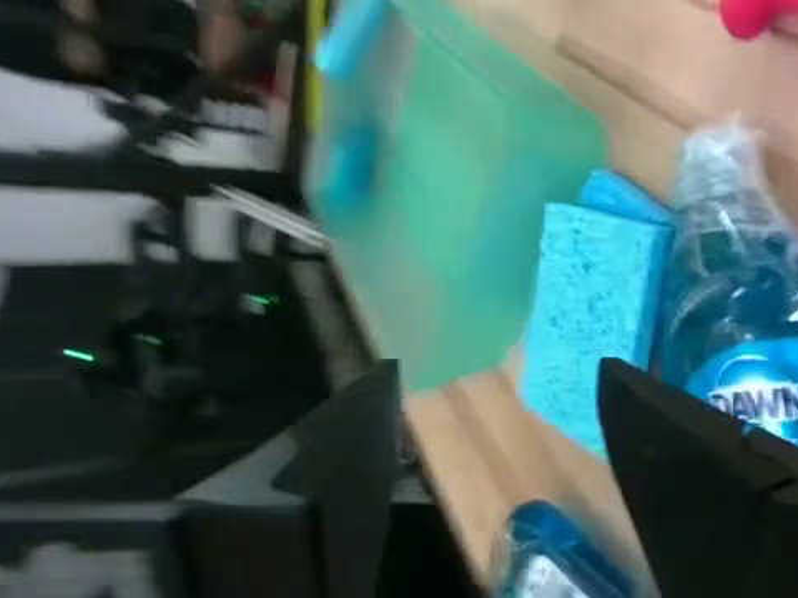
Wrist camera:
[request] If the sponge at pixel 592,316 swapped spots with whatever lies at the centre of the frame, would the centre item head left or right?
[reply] Right.
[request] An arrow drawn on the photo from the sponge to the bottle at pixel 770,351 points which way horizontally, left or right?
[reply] Right.
